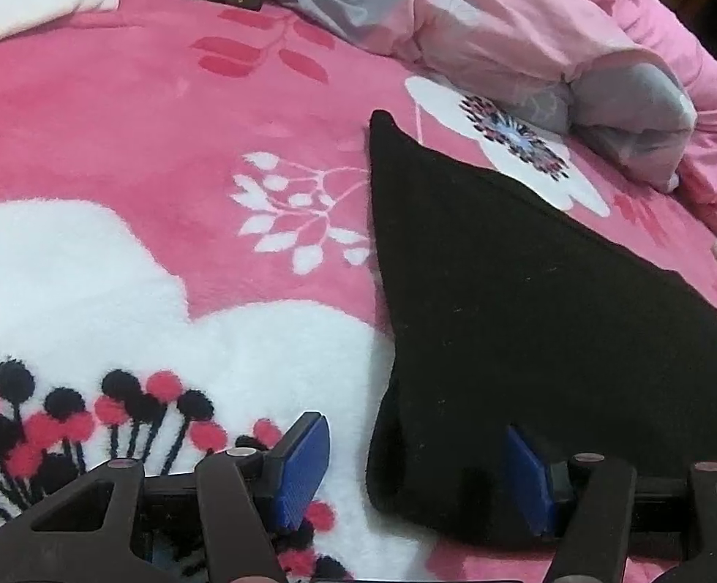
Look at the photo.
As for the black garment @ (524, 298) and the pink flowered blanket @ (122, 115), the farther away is the black garment.
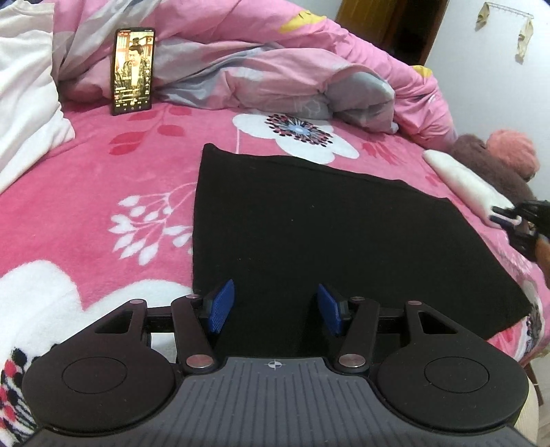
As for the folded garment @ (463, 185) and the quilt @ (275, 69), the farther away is the folded garment.
